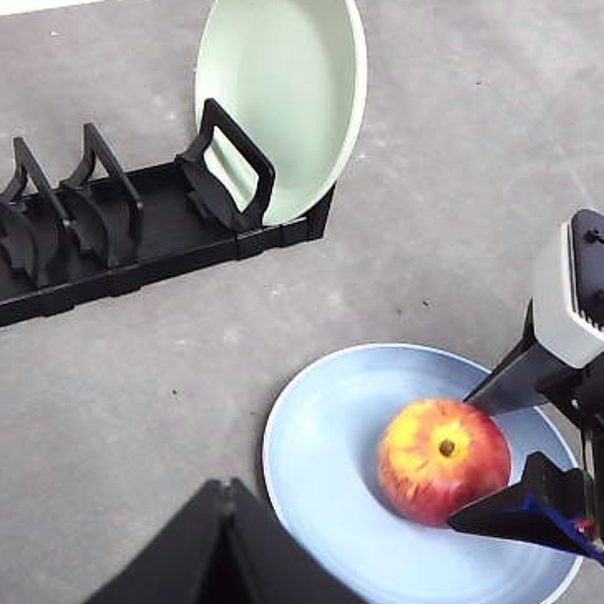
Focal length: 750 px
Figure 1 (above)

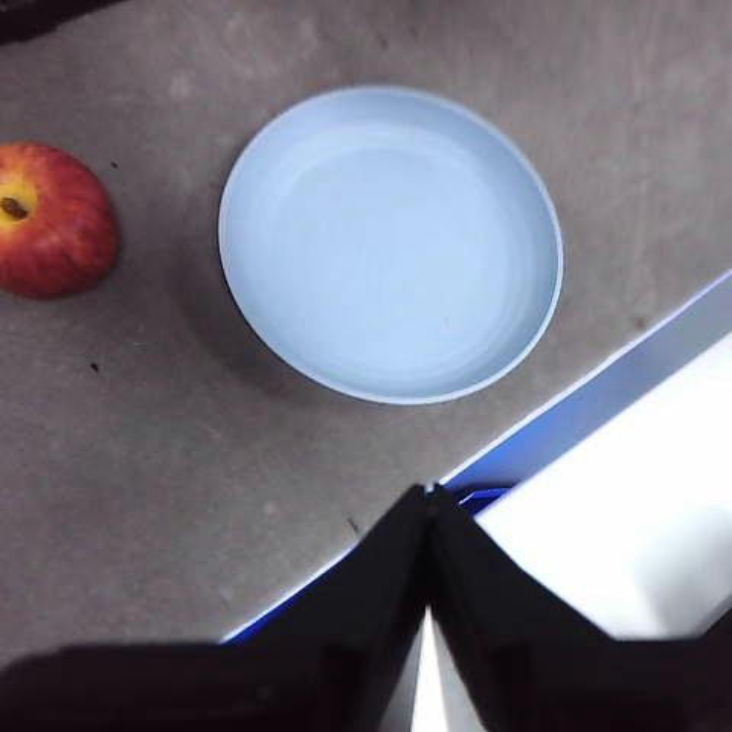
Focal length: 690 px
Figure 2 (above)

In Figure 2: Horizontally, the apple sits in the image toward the left.
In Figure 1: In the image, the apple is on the right.
